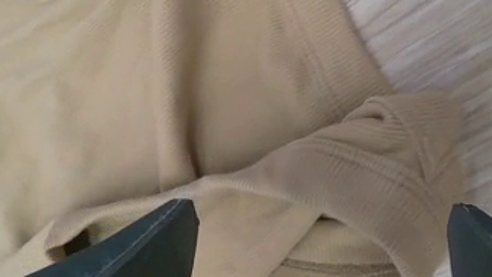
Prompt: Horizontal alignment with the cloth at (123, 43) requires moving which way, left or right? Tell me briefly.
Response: Left.

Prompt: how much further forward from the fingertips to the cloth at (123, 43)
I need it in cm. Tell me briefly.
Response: Approx. 13.0 cm.

